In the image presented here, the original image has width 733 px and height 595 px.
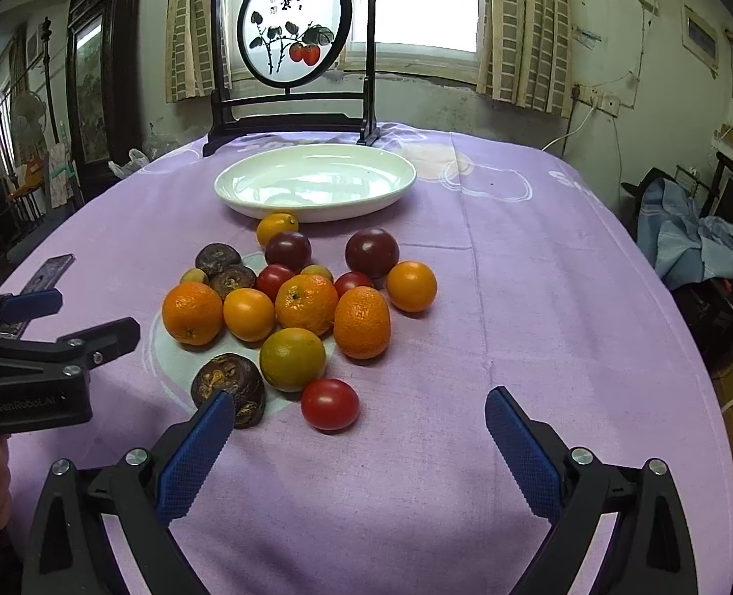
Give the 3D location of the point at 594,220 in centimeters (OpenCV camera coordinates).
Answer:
(34.6, -11.9, 37.3)

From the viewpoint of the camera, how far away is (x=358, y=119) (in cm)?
54.8

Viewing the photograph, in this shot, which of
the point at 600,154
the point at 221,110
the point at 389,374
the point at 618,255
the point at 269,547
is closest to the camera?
the point at 269,547

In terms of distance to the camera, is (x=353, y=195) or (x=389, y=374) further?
(x=353, y=195)

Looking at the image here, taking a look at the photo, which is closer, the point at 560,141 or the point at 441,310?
the point at 441,310

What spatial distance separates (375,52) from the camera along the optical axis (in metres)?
0.450

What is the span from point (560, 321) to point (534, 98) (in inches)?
37.23

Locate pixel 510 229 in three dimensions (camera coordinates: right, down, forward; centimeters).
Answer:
(16.7, -7.9, 33.2)

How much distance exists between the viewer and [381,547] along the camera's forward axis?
0.376 ft

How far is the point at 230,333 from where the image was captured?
0.695 ft

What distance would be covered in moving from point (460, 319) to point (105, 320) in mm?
312

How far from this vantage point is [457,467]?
14.6 cm

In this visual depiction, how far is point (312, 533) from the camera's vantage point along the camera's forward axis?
0.119 metres

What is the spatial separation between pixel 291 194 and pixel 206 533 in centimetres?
36.7

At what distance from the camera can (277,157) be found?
44.9cm

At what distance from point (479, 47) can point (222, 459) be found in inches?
53.70

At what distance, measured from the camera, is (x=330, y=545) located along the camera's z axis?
115 millimetres

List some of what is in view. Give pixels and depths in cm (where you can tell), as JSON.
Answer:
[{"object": "red tomato", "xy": [330, 404], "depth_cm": 15.4}, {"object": "brown fruit", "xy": [229, 389]}]
